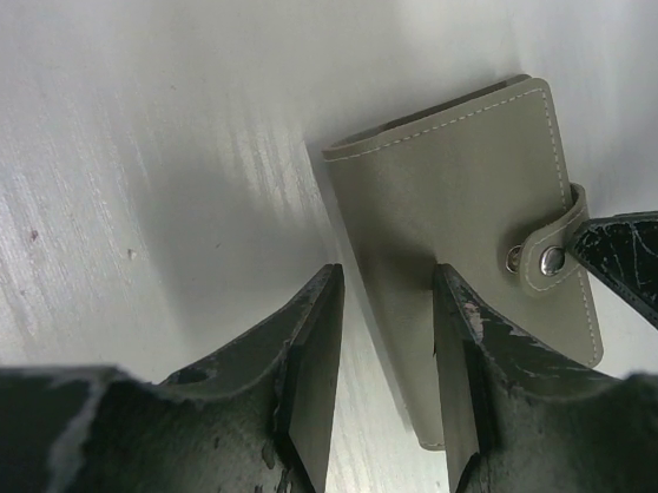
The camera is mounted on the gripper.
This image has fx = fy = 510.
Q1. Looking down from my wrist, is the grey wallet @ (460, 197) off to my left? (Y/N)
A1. N.

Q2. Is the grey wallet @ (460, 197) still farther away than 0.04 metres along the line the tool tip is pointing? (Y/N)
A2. N.

